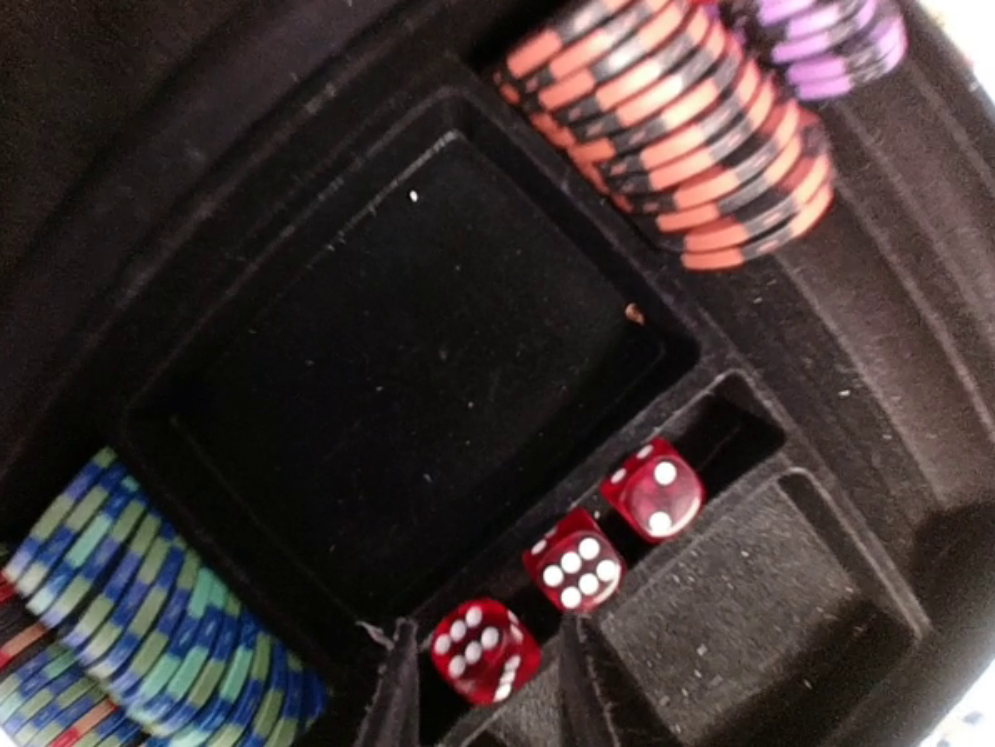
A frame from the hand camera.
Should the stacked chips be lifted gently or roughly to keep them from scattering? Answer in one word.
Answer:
Gently
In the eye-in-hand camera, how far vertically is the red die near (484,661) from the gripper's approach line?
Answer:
Shift 0.8cm down to line up.
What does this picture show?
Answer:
A black tray holds stacks of striped poker chips and a few red dice with white dots, with the dark tips of a gripper at the bottom edge.
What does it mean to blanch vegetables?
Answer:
Boil briefly, then chill quickly
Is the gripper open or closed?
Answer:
The gripper is open.
